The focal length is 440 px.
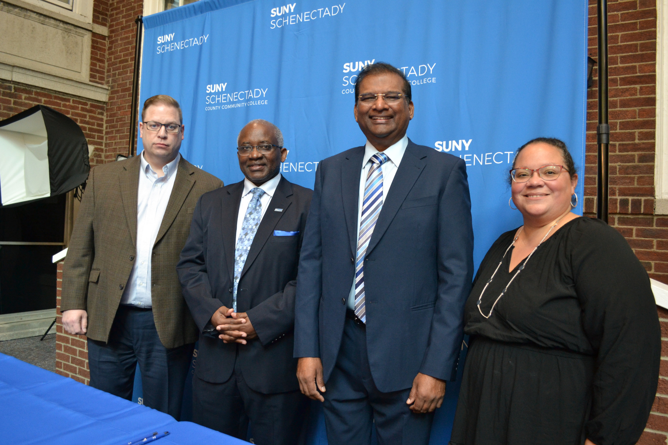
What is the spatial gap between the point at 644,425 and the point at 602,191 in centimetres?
102

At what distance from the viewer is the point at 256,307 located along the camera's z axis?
1.81 meters

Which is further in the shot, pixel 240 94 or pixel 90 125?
pixel 90 125

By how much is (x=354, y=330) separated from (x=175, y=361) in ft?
3.45

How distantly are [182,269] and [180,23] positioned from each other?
215 cm

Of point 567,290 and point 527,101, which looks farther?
point 527,101

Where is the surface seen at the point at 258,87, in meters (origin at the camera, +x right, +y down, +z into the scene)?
(-0.49, -0.88, 2.88)

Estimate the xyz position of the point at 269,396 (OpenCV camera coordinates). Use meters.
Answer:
(-0.27, 0.73, 1.86)

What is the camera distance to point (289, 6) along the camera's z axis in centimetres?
277

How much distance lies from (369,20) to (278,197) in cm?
118

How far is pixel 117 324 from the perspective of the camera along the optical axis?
211 cm

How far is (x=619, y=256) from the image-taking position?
3.87 feet

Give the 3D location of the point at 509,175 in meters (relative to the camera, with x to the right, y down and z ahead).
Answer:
(0.79, -0.21, 1.99)

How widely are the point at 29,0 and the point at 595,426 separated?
6522mm

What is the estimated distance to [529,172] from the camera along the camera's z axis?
1417mm

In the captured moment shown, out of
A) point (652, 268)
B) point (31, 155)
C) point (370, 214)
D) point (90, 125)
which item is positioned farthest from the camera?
point (90, 125)

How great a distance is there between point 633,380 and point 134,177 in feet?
7.02

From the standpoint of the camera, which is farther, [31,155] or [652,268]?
[31,155]

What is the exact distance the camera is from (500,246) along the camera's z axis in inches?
60.8

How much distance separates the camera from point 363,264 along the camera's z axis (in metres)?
1.52

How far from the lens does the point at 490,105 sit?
2.07 meters

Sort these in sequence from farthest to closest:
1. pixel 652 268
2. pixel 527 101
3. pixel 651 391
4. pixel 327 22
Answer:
pixel 652 268, pixel 327 22, pixel 527 101, pixel 651 391

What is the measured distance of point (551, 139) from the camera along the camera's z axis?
1.46m
